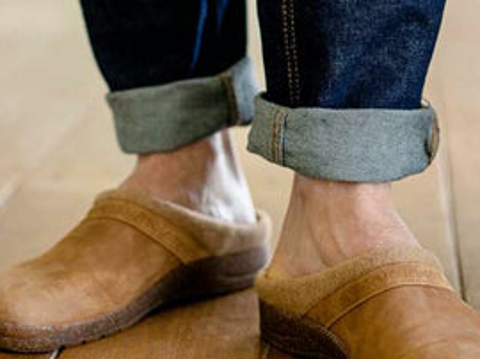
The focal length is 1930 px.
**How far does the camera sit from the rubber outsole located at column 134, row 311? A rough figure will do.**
Approximately 158cm.

